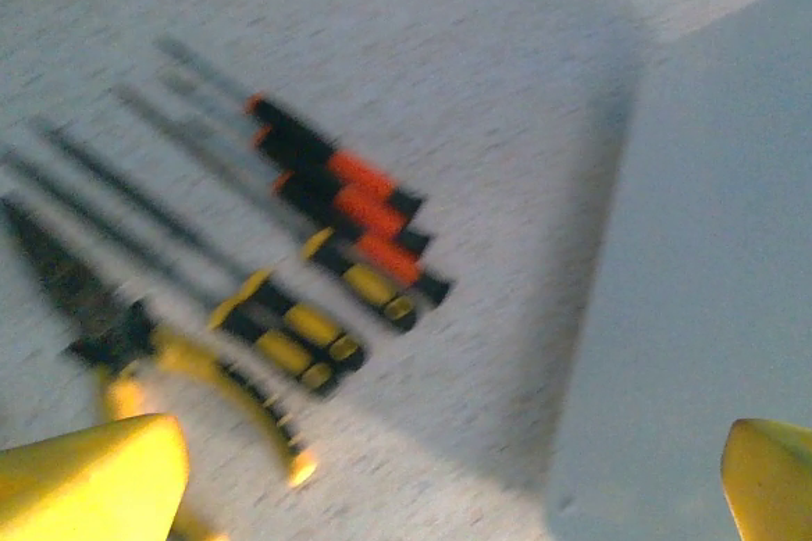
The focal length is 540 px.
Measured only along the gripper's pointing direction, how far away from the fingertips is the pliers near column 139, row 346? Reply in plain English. About 3.9 in along the axis.
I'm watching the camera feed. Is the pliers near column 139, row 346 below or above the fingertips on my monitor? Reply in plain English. The pliers near column 139, row 346 appears above the fingertips in the photo.
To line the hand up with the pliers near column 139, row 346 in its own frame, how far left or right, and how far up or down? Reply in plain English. Shift 4.8 in left and 2.2 in down.
